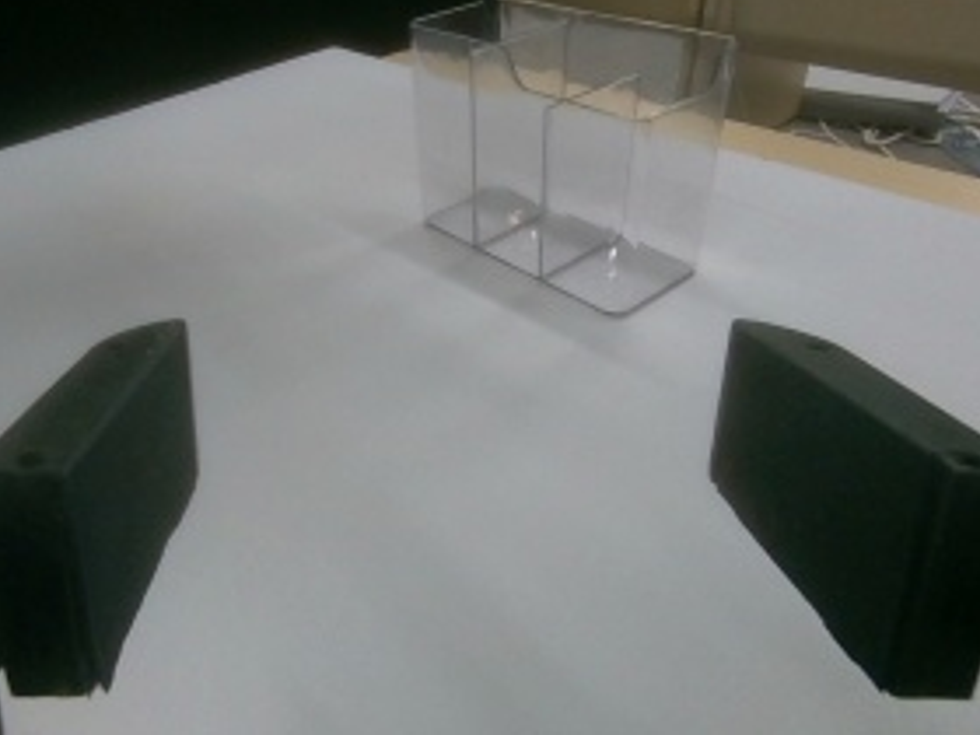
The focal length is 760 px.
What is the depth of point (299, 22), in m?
1.071
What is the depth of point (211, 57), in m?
0.978
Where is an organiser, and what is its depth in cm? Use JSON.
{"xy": [589, 162], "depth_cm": 28.8}
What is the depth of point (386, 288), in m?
0.346
